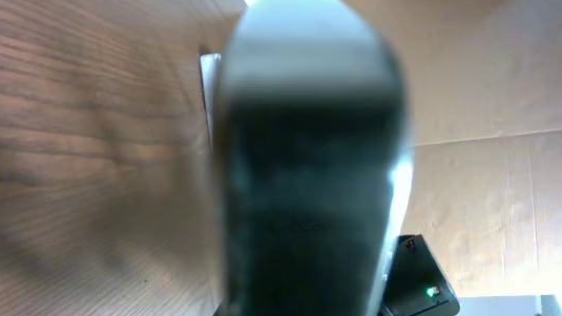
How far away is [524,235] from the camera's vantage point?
86.1 centimetres

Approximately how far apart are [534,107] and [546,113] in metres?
0.033

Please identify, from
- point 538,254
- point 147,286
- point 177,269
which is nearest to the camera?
point 147,286

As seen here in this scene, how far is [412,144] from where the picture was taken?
878 millimetres

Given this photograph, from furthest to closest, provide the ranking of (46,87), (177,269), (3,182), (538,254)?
(538,254), (177,269), (46,87), (3,182)

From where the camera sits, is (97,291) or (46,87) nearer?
(46,87)

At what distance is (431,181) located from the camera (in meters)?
0.885

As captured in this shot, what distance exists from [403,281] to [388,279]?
1.3cm

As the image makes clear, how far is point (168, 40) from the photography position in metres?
0.404

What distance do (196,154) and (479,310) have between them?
11.876 ft

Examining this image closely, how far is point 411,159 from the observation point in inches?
34.84

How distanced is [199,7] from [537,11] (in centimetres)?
78.7

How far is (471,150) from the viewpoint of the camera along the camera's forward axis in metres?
0.856

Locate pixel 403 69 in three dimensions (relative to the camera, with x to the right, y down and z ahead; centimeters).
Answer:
(31.0, -22.2, 85.6)

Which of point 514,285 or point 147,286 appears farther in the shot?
point 514,285

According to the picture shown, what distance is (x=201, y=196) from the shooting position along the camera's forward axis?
0.454 meters

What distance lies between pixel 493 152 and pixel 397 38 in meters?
0.374

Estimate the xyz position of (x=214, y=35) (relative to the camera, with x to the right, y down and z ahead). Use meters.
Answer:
(-0.113, -0.211, 0.585)

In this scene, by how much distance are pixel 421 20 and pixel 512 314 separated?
340.6cm

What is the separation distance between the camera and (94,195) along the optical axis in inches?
9.93

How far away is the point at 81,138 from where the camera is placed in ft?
0.807

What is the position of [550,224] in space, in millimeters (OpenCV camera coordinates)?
(681, 167, 847)
